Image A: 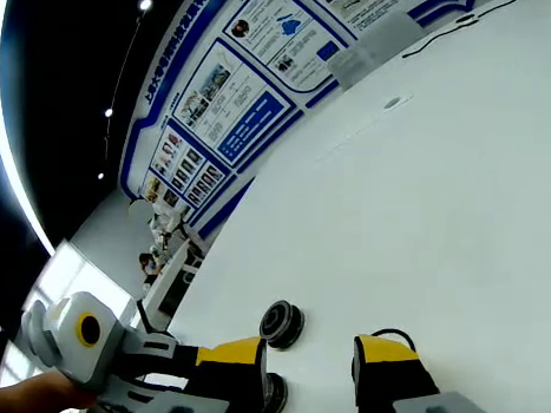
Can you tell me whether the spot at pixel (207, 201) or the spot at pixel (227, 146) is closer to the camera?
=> the spot at pixel (227, 146)
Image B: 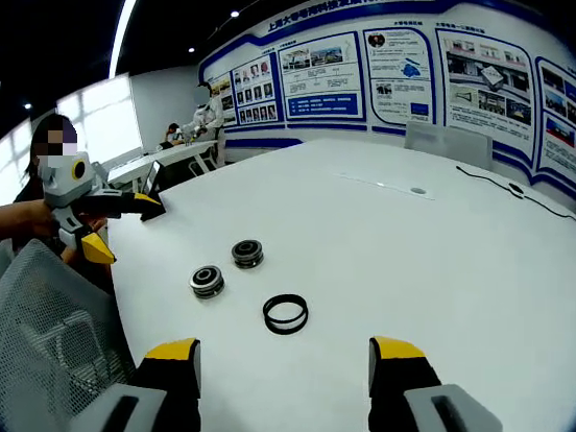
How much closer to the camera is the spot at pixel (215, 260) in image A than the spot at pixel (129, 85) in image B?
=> 6.9 ft
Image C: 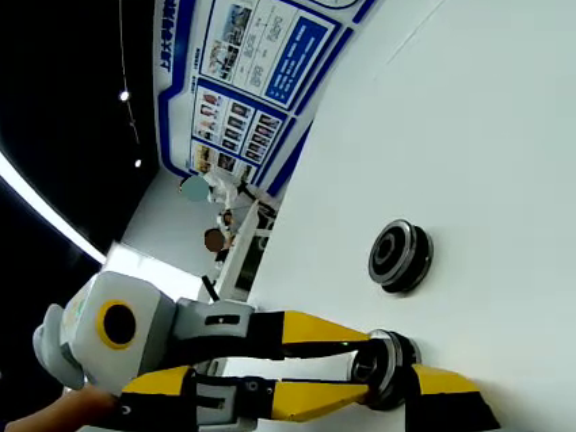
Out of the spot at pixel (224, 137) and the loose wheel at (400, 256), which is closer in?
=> the loose wheel at (400, 256)
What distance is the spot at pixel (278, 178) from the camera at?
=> 12.9 ft
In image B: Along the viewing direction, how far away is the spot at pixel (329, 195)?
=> 1.5 ft
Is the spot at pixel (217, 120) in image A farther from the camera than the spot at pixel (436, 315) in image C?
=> yep
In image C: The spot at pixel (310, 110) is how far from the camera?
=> 9.1 ft
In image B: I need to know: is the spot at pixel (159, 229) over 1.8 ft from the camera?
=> nope
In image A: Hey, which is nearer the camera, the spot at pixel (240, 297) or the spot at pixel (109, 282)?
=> the spot at pixel (240, 297)
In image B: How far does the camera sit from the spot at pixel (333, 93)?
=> 7.3 ft
